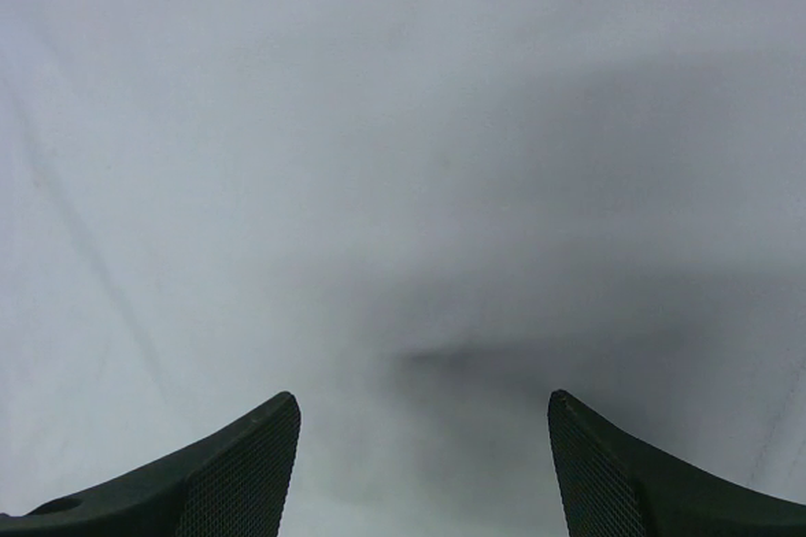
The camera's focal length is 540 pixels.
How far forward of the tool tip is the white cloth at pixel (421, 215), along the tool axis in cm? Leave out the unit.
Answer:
4
